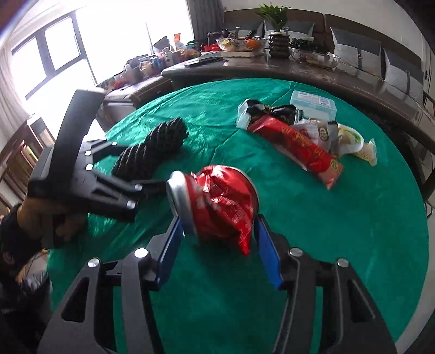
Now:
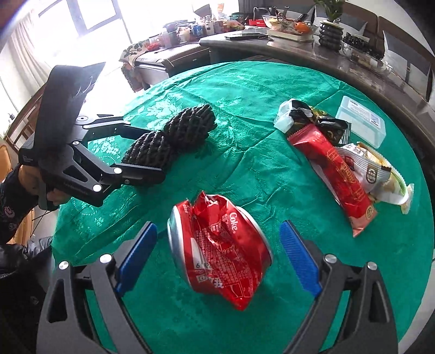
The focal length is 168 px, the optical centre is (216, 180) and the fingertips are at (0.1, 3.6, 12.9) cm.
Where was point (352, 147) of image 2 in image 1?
[303, 121]
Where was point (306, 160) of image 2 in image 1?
[268, 144]
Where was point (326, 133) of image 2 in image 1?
[280, 118]
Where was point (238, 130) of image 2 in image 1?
[206, 135]
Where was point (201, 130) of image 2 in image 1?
[177, 138]
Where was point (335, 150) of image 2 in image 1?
[288, 126]
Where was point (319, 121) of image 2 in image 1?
[272, 110]
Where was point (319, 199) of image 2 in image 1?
[287, 169]
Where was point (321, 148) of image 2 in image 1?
[276, 127]
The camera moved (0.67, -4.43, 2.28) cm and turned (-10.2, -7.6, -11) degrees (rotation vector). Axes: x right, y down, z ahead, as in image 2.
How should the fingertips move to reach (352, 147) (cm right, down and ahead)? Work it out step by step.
Same point in image 1: (303, 121)
Lens distortion: large, but it mostly cancels out here
With the camera's turn undone = (303, 121) rotated by (10.2, 7.6, 11) degrees = (357, 101)
Parallax in y = 101 - 147 = -46 px
Pixels from centre = 101 - 180 = -79 px
Depth = (focal length × move down - pixels from centre × move ahead) / parallax = (168 × (-4.43) - (-79) × 2.28) / (-46) = (-744.24 - (-180.12)) / (-46) = -564.12 / (-46) = 12.3 cm
Right of the camera ≈ 13.4 cm
Down from the camera ≈ -3.3 cm
From the fingertips = (right, down, depth) - fingertips = (13.4, -3.3, 12.3) - (0.1, 3.6, 12.9) = (13.3, -6.9, -0.6) cm
Between the fingers? no
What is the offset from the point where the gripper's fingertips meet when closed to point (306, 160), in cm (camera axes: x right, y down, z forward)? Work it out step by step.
Same point in image 1: (268, 144)
Lens distortion: large, but it mostly cancels out here
With the camera's turn undone = (268, 144) rotated by (10.2, 7.6, 11) degrees = (307, 123)
Parallax in y = 123 - 160 = -37 px
Pixels from centre = 123 - 180 = -57 px
Depth = (focal length × move down - pixels from centre × move ahead) / parallax = (168 × (-4.43) - (-57) × 2.28) / (-37) = (-744.24 - (-129.96)) / (-37) = -614.28 / (-37) = 16.6 cm
Right of the camera ≈ 9.9 cm
Down from the camera ≈ -2.2 cm
From the fingertips = (right, down, depth) - fingertips = (9.9, -2.2, 16.6) - (0.1, 3.6, 12.9) = (9.8, -5.8, 3.7) cm
Between the fingers? no
